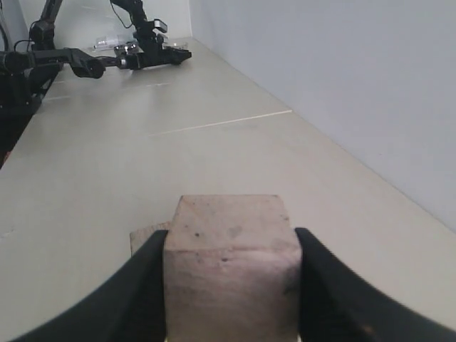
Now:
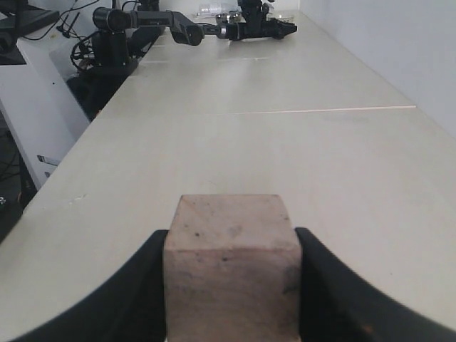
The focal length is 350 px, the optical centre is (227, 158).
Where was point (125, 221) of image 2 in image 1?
[59, 242]
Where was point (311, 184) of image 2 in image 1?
[217, 182]
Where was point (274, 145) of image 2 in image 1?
[184, 157]
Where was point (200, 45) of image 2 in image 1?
[103, 77]
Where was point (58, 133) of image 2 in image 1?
out of view
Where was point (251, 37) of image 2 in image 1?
[151, 65]
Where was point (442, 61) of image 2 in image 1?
[301, 73]
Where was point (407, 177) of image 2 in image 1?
[287, 164]
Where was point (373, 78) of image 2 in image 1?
[259, 91]
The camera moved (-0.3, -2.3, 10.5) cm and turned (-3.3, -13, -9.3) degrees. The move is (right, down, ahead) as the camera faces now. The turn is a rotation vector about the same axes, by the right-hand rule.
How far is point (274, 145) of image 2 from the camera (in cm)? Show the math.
In image 1: (184, 157)
Lens distortion: small
With the camera's turn undone = (184, 157) rotated by (3.3, 13, 9.3) degrees = (266, 136)
Disparity in y = 136 − 145 = -9 px, too small to triangulate
Depth ≈ 62.2 cm
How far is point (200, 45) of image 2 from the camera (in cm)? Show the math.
In image 1: (103, 77)
Lens distortion: small
With the camera's turn undone = (103, 77) rotated by (3.3, 13, 9.3) degrees = (201, 48)
Disparity in y = 48 − 45 = 3 px, too small to triangulate
Depth ≈ 128.3 cm
